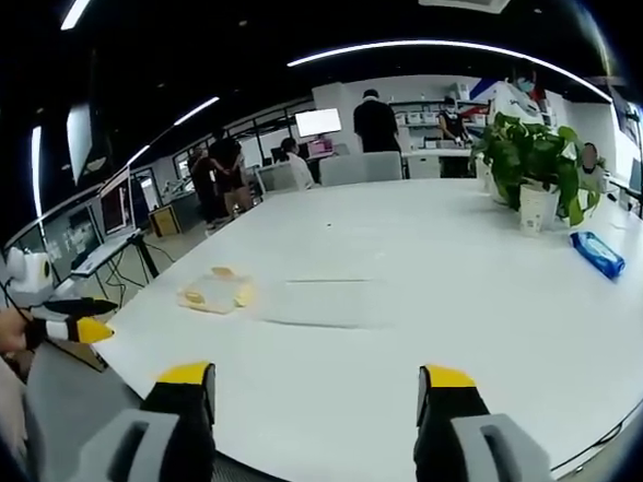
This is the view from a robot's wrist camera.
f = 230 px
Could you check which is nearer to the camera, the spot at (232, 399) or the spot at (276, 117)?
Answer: spot at (232, 399)
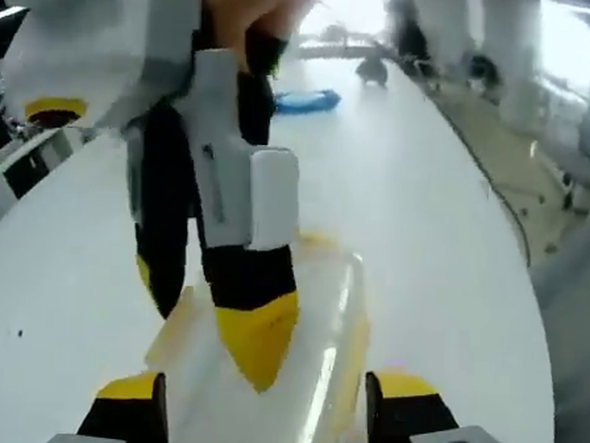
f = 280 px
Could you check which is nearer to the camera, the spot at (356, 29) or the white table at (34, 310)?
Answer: white table at (34, 310)
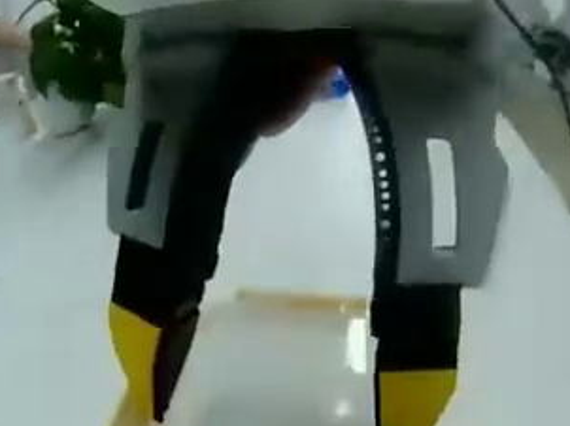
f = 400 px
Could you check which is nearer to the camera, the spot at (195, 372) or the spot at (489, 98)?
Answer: spot at (489, 98)
